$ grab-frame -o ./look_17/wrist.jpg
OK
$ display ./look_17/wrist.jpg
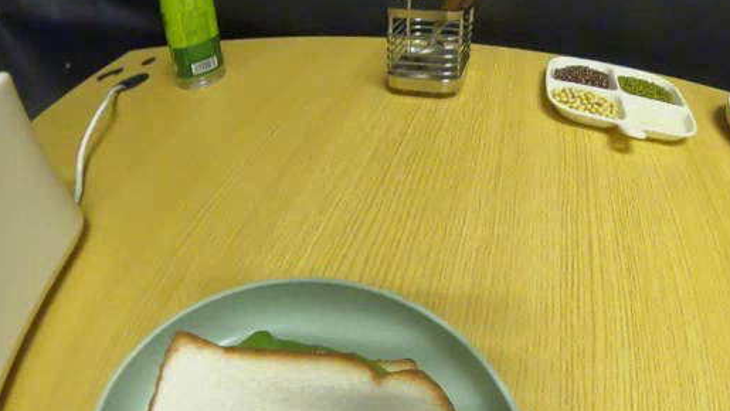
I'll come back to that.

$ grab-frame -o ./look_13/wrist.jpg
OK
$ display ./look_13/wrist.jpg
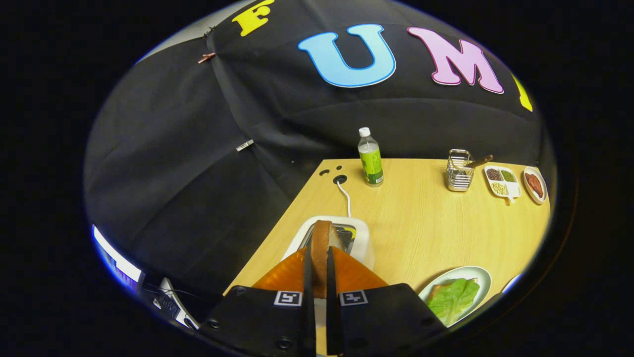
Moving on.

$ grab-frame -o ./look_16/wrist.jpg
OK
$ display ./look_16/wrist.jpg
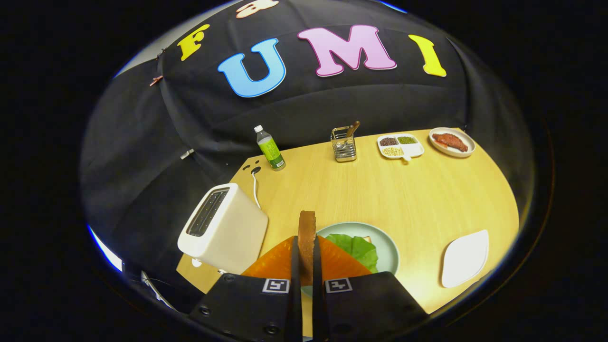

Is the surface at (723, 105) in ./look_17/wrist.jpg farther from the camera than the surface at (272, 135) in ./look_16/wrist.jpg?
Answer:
No
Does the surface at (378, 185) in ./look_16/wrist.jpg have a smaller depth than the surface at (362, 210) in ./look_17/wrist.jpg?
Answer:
No
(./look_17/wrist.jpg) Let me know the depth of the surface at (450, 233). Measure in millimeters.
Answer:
297
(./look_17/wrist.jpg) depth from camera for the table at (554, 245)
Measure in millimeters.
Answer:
280
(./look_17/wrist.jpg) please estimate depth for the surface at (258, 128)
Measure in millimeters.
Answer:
425
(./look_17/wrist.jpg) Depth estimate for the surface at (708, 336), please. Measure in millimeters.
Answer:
206
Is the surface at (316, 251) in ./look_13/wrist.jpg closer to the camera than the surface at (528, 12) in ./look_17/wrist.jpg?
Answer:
Yes
